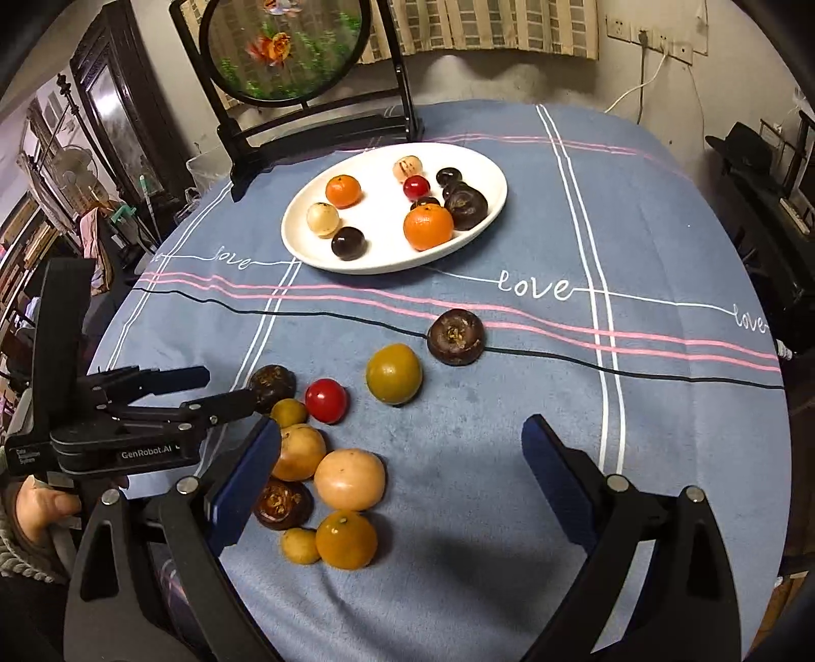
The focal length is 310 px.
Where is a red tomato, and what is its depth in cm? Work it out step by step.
Position in the image: (326, 400)
Opposite edges: (308, 387), (345, 414)
Span in the image = √((345 - 308)² + (414 - 387)²) = 46 px
Real span ≈ 3.3 cm
Distance = focal length × real span / span in the image = 310 × 3.3 / 46 = 22.2 cm
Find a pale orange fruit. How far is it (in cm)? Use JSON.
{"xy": [349, 479], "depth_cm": 17.1}
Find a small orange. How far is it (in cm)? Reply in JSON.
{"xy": [347, 540], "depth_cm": 14.7}
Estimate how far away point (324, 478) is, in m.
0.17
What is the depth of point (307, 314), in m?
0.29
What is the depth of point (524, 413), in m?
0.20
